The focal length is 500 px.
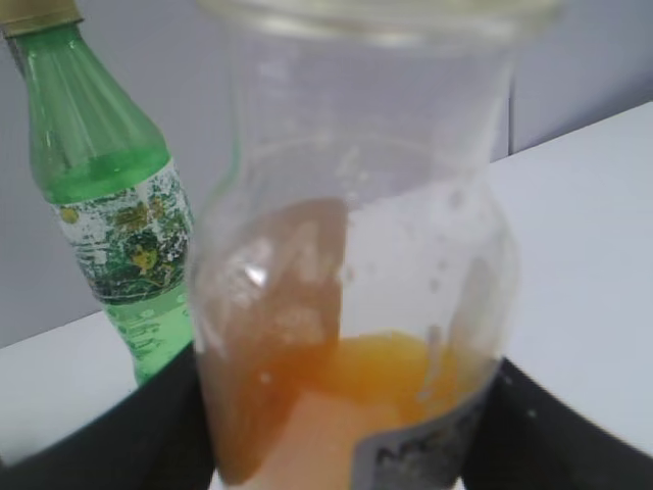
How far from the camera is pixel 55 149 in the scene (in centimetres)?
21.4

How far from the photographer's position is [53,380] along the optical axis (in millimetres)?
310

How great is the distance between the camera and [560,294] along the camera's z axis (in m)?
0.349

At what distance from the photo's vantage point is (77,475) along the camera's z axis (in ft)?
0.210

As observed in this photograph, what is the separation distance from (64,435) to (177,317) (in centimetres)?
9.0

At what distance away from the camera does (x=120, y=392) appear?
295 millimetres

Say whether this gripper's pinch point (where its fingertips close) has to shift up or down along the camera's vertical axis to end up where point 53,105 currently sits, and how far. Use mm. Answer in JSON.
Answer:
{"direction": "up", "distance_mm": 84}

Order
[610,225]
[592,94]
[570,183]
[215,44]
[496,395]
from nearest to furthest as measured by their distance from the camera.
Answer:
[496,395] < [215,44] < [610,225] < [570,183] < [592,94]

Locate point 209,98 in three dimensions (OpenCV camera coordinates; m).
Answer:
(-0.089, -0.097, 0.372)

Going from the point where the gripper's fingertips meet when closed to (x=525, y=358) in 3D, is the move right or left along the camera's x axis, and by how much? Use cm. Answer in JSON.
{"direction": "right", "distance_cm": 11.5}

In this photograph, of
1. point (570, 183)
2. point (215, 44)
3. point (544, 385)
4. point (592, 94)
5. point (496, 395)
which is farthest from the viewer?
point (592, 94)

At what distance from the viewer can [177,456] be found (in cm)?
8.2

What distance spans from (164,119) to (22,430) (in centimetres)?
21.4

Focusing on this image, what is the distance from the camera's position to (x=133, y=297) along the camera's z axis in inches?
9.90

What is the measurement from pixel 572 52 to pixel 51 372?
1.775 ft

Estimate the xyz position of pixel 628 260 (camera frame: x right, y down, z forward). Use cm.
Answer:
(22.1, 2.3, 37.4)

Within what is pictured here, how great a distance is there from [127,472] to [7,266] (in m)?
0.372

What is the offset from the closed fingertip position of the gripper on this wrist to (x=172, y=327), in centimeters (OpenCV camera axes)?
(-8.6, 2.0, 15.0)

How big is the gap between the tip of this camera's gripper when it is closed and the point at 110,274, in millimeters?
163

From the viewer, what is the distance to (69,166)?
0.215 metres

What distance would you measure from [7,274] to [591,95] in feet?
1.924

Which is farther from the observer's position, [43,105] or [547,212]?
[547,212]

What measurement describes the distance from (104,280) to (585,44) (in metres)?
0.511

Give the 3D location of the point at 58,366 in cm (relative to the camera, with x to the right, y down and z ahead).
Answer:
(-17.1, 8.7, 31.9)

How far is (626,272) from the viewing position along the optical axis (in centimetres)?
36.4

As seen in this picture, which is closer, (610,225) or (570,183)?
(610,225)
